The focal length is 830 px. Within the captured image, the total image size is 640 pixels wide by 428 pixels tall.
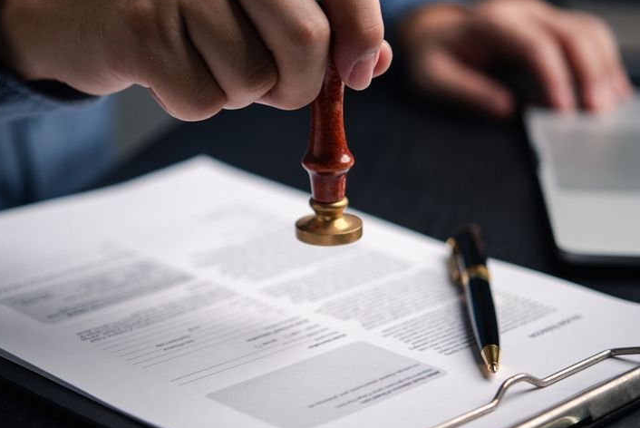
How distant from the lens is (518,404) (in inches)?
14.4

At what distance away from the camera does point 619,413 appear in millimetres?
376

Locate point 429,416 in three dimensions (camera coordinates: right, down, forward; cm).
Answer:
(5, 9, 36)

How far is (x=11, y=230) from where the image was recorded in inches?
22.3

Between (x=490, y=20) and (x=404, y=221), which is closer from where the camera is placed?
(x=404, y=221)

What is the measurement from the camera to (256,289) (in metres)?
0.49

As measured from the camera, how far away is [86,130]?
101 cm

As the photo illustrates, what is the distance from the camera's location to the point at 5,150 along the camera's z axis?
2.83ft

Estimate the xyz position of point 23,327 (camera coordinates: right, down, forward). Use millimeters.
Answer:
(-156, 60, 430)

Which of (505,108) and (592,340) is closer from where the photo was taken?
(592,340)

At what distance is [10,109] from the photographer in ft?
1.77

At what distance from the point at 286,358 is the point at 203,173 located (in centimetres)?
32

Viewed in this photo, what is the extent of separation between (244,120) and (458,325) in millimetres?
504

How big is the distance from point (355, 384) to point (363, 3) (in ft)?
0.60

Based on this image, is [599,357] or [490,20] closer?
[599,357]

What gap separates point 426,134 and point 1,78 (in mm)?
472

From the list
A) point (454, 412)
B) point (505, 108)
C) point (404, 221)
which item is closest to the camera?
point (454, 412)

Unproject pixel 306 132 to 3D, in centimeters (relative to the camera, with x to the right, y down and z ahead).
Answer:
(-1, -8, 85)

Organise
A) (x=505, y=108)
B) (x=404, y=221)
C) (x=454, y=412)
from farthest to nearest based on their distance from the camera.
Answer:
(x=505, y=108) → (x=404, y=221) → (x=454, y=412)

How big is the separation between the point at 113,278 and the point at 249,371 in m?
0.14

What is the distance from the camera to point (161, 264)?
520 millimetres

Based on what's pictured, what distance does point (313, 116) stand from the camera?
450 millimetres

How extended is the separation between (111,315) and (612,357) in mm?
259
